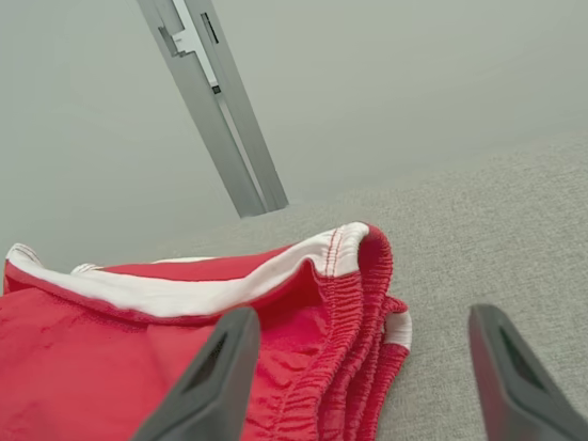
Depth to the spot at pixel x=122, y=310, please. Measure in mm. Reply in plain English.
The distance from the camera to the spot at pixel x=122, y=310 is 292 mm.
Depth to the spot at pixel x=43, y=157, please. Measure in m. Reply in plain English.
The camera sees the spot at pixel x=43, y=157 at a depth of 0.763 m.
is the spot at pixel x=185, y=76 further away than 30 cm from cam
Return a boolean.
true
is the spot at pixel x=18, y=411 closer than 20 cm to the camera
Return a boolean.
false
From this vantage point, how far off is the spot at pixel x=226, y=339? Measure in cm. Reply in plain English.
From where the picture was taken, the spot at pixel x=226, y=339 is about 9.8 cm away.
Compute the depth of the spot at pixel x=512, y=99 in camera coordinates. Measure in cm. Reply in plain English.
The spot at pixel x=512, y=99 sits 66.7 cm from the camera.
